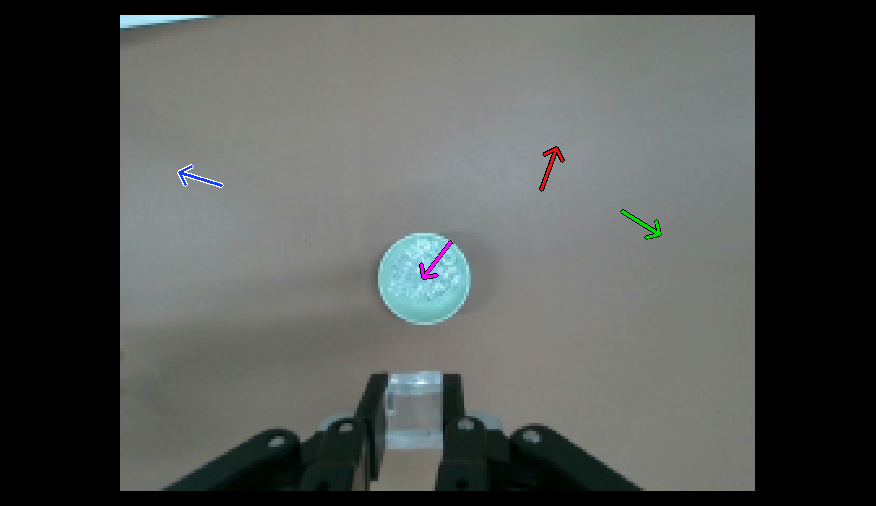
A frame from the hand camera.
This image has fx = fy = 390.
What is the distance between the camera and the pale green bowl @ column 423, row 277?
58.2 cm
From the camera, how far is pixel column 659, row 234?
59.9 cm
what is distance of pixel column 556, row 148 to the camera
58.9 cm
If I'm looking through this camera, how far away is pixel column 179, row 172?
60.6 cm
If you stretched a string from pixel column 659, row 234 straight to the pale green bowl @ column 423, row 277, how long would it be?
37.5 cm
